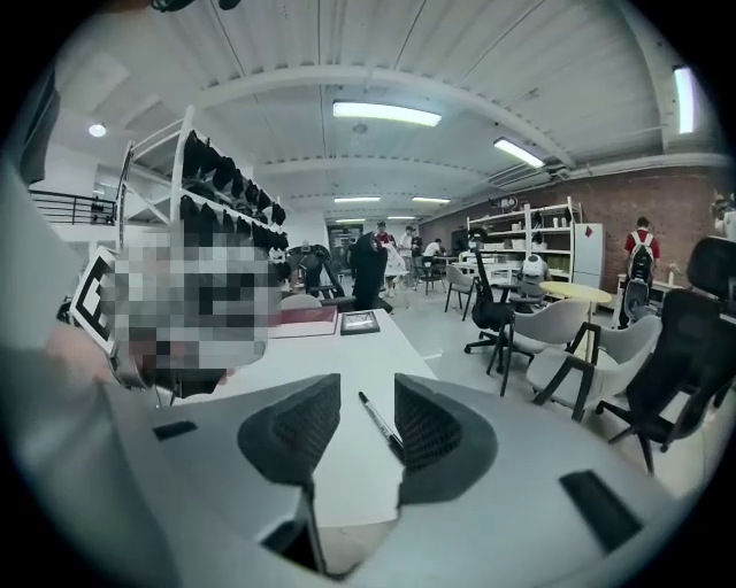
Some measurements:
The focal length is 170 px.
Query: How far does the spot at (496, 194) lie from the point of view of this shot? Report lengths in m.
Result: approx. 3.571 meters
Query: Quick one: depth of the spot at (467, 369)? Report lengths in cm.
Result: approx. 125.9 centimeters
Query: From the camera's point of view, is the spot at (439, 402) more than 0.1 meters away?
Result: no
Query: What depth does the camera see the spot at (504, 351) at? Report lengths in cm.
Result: approx. 128.0 centimeters
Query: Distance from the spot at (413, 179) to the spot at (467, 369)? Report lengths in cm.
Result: approx. 418.4 centimeters
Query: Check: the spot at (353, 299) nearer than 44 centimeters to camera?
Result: no
